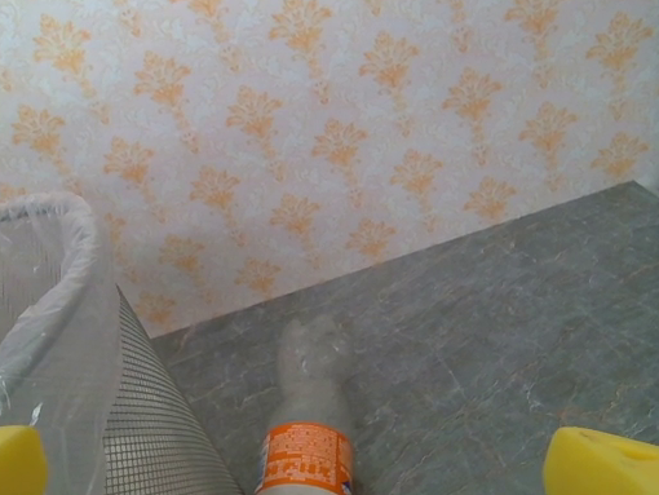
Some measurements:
Please report the distance between the lens and the bottle at (304, 490). Tell me briefly.
From where the picture was taken, the bottle at (304, 490) is about 13.3in away.
Distance and direction, both horizontal and vertical, from the gripper's aim to the bottle at (304, 490)? Tell me briefly.
The end effector points straight at the bottle at (304, 490) after shifting 0.3in right and 8.4in down.
